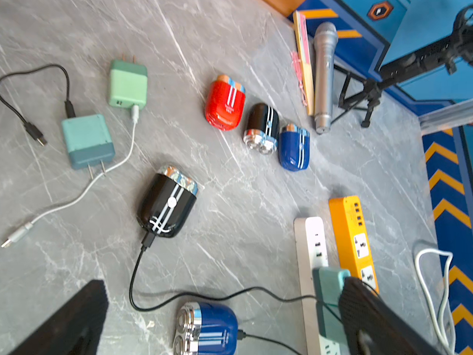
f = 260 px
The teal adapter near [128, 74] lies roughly 264 mm from the fingertips.
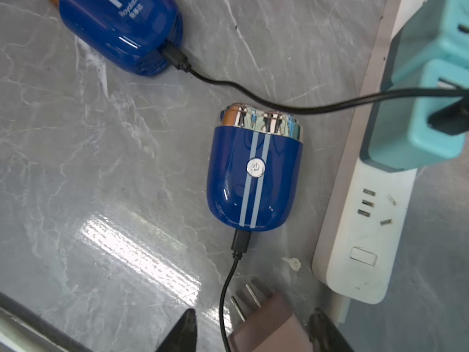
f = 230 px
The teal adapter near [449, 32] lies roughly 145 mm from the fingertips.
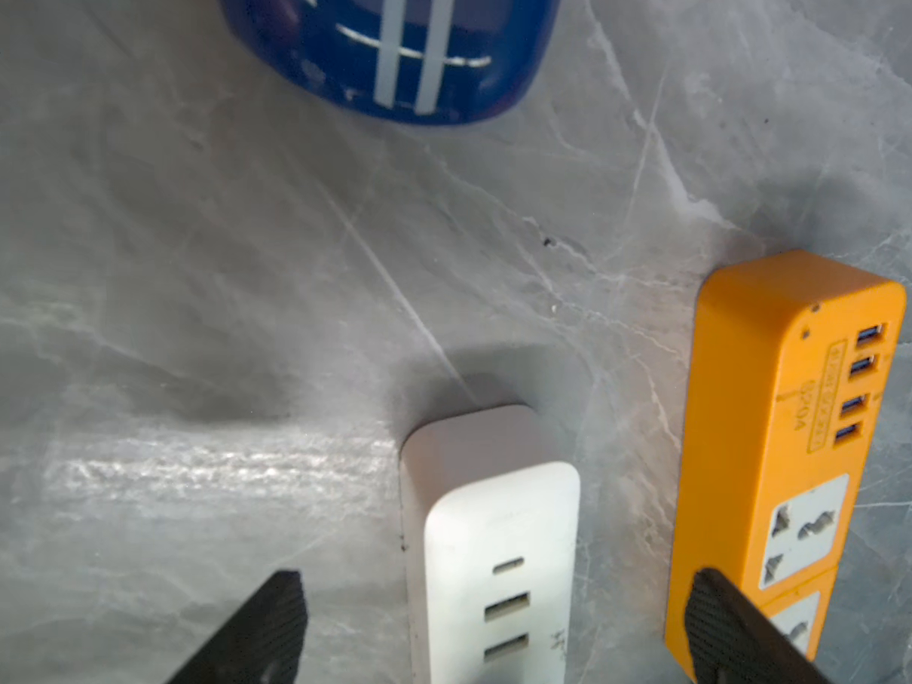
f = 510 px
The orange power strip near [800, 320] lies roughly 98 mm from the fingertips.
